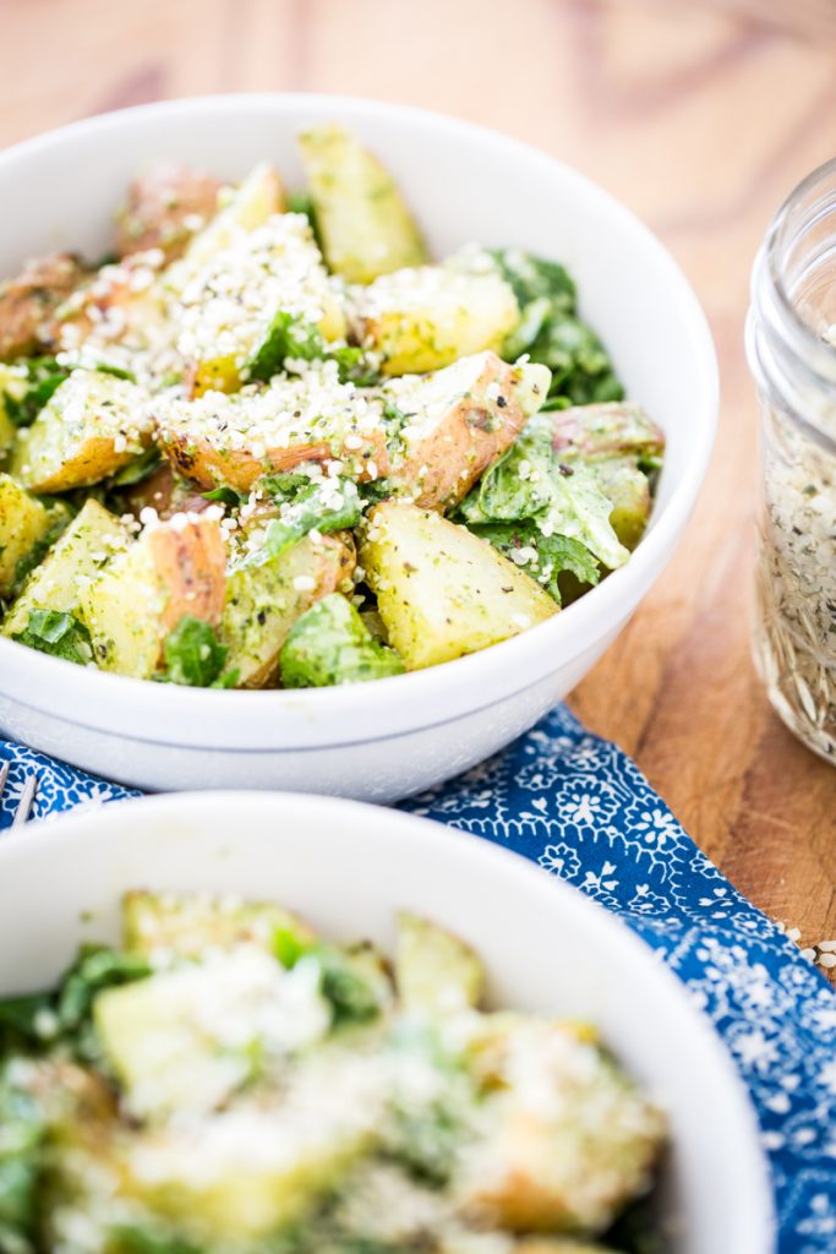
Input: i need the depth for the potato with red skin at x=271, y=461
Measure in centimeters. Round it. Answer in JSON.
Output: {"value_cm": 44}
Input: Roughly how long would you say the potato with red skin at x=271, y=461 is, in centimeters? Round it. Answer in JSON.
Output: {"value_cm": 4}
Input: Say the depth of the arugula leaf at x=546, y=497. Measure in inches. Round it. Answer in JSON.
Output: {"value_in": 18}
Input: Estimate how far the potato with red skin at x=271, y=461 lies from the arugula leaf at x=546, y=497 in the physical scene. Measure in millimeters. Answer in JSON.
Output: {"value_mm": 56}
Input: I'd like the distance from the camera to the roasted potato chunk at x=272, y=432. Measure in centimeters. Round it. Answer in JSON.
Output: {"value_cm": 44}
